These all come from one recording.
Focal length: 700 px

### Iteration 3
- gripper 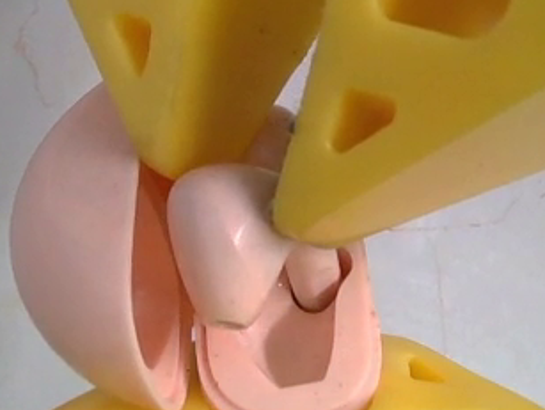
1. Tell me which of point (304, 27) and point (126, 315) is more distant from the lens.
Point (304, 27).
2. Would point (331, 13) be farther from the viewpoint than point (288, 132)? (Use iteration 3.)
Nope.

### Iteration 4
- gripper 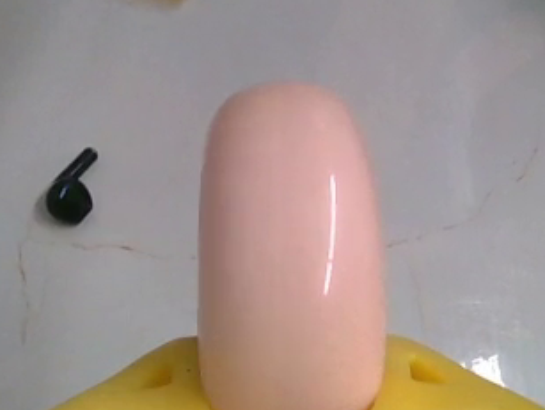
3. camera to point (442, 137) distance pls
292 mm.
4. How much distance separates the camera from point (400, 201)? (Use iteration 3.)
63 mm.
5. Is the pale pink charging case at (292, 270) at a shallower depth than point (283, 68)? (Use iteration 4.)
Yep.

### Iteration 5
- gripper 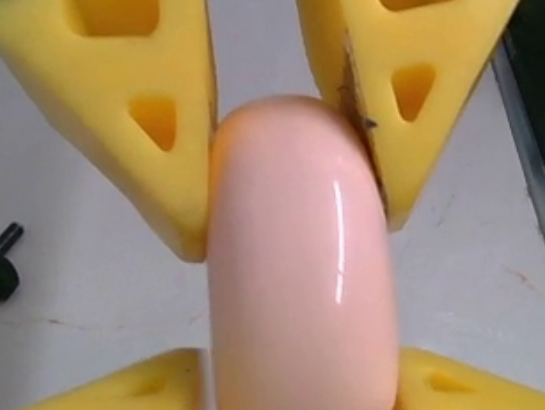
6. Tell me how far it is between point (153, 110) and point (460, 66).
35 mm.
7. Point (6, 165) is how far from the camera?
289 mm.
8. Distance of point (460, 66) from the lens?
77 mm.

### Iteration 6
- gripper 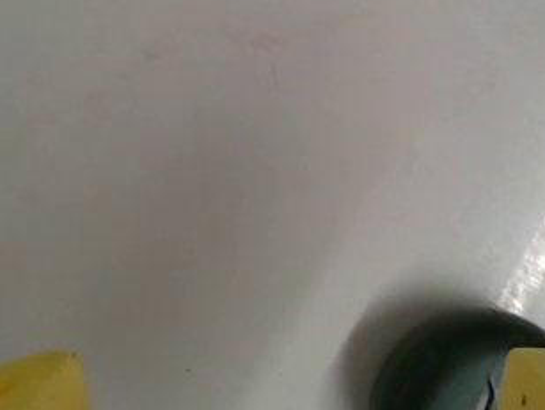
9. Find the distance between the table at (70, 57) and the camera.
156 mm.
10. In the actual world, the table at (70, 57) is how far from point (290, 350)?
84 mm.
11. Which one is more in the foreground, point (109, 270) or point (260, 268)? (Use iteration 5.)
Point (260, 268).
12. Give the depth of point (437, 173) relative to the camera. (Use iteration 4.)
280 mm.

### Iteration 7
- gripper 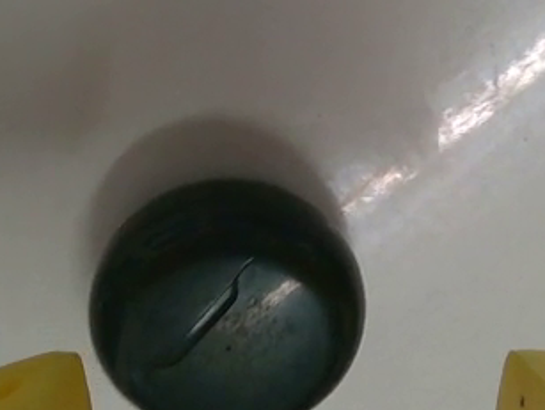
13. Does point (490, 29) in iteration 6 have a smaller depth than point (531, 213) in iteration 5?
Yep.
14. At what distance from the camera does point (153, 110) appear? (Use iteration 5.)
77 mm.
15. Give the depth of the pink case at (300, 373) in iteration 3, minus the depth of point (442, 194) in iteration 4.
-200 mm.
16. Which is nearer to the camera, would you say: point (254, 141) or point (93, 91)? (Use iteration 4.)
Point (254, 141).
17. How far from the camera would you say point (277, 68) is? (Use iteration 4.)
302 mm.
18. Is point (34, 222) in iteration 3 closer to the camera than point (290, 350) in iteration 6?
Yep.
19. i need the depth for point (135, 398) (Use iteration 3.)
69 mm.
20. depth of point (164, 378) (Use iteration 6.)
163 mm.
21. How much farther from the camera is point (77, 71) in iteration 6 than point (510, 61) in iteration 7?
34 mm.
